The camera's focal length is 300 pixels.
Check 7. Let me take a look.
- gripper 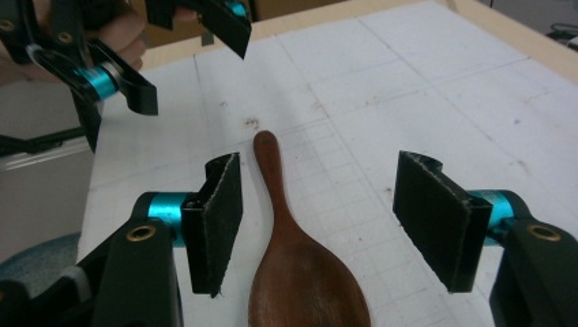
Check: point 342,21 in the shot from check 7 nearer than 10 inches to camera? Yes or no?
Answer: no
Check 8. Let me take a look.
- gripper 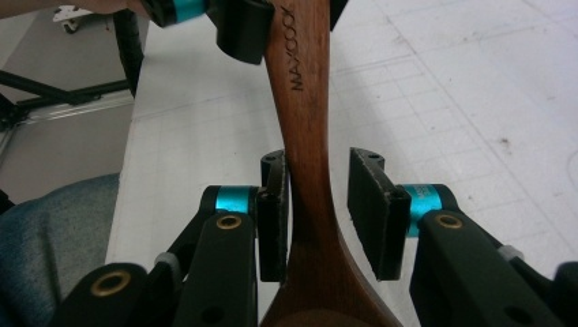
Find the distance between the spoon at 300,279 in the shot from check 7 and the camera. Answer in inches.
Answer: 7.8 inches
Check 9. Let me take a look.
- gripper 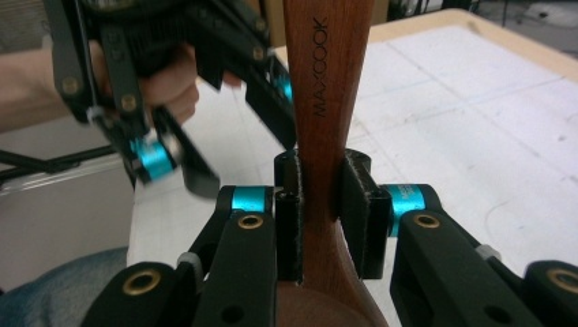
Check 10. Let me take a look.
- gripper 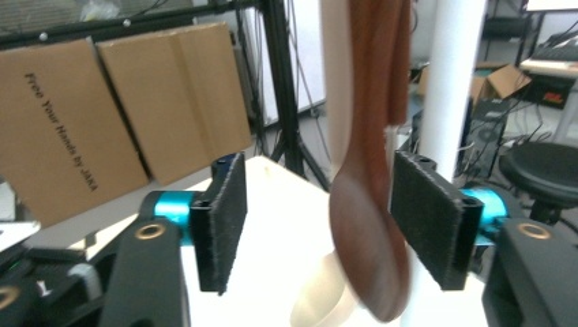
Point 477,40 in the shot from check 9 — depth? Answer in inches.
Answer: 17.5 inches
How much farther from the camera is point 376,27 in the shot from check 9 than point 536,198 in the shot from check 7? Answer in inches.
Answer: 12.6 inches
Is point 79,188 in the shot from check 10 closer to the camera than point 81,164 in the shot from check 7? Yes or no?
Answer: no
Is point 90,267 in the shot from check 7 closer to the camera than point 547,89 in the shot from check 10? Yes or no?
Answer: yes
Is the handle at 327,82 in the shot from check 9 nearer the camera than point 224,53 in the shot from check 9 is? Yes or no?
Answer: yes
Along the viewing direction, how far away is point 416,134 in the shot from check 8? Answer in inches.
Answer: 8.0 inches
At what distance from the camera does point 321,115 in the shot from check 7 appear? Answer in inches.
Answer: 12.5 inches
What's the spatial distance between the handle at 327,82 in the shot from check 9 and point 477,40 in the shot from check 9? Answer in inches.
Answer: 19.2 inches
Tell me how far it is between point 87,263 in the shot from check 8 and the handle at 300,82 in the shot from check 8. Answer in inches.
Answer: 10.3 inches
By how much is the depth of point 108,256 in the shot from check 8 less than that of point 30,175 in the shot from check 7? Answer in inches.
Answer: 41.7 inches
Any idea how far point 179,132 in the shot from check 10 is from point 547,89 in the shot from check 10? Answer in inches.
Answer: 106.8 inches
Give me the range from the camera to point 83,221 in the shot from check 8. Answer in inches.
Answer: 10.3 inches
